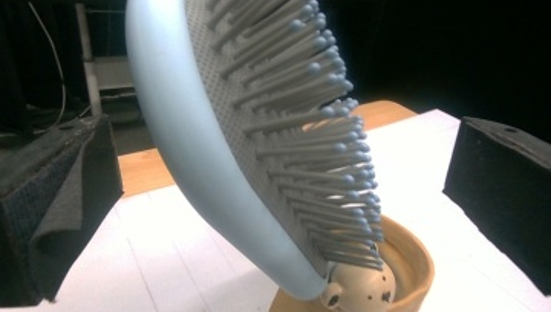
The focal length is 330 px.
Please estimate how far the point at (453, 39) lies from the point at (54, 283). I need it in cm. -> 141.2 cm
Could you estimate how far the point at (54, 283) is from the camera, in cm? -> 6.2 cm
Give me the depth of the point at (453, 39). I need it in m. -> 1.209 m
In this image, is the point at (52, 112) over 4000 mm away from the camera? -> No
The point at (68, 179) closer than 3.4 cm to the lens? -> No
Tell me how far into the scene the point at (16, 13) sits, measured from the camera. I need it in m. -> 1.174 m
